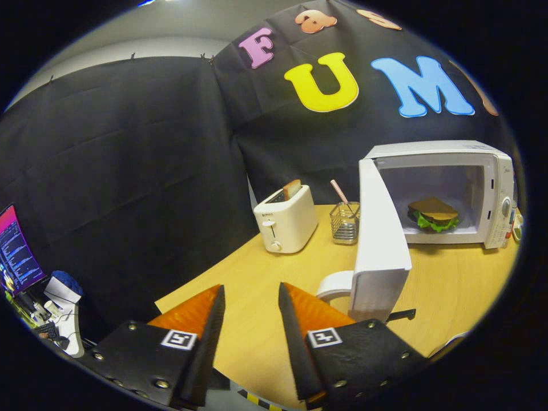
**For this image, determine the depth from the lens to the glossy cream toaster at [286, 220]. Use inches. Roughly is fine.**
18 in.

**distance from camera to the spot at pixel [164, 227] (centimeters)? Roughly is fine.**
71 cm.

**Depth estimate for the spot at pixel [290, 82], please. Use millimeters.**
663 mm.

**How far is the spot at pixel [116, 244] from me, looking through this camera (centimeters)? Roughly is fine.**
55 cm.

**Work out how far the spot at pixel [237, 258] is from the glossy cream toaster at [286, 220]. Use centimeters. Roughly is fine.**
23 cm.

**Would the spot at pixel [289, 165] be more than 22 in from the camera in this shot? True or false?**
True.

